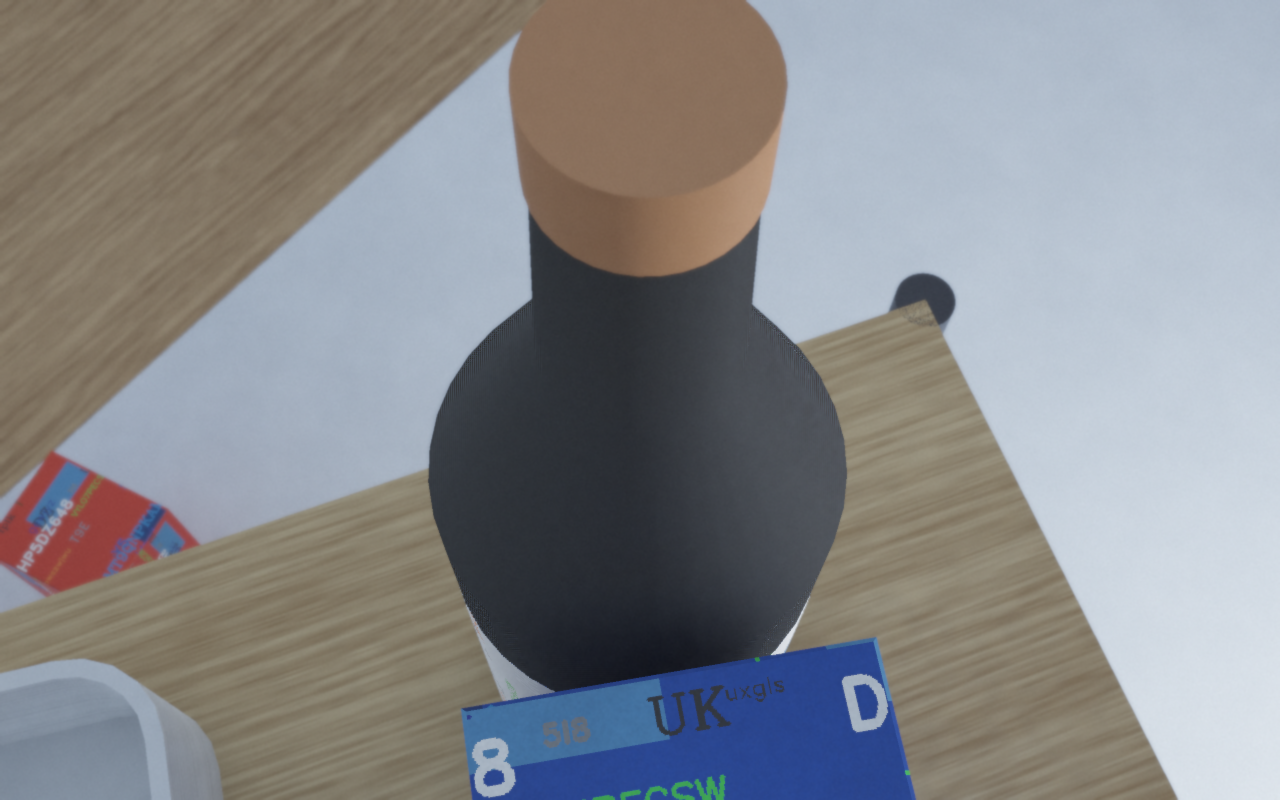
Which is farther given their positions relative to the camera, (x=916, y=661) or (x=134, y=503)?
(x=134, y=503)

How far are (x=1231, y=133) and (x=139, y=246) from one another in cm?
128.1

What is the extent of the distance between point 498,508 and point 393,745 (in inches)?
8.41

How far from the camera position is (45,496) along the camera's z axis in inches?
30.80

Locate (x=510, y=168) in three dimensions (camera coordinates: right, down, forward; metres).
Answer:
(-0.093, -0.166, 1.019)

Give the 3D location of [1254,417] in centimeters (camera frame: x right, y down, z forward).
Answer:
(41.0, 1.2, 94.8)

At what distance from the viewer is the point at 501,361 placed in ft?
0.738

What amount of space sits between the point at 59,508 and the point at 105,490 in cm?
2.6

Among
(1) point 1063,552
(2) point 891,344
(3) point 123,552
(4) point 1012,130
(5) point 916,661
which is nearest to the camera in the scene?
(5) point 916,661

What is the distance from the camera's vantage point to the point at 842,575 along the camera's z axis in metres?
0.442

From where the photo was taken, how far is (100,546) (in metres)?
0.771

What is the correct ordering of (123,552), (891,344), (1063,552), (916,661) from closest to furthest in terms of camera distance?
1. (916,661)
2. (891,344)
3. (123,552)
4. (1063,552)

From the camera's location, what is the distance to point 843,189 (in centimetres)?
101.5

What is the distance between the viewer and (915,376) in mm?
470

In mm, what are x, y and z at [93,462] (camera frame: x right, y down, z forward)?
(-356, 41, 926)

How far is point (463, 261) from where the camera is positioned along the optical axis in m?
0.988

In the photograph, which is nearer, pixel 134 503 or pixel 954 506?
pixel 954 506

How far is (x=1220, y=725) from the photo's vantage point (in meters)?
0.867

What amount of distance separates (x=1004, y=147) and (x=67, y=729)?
0.801m

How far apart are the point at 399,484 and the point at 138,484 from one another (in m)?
0.531

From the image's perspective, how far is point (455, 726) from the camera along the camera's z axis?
42.3cm

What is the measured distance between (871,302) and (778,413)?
77.2 cm

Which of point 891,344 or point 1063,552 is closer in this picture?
point 891,344
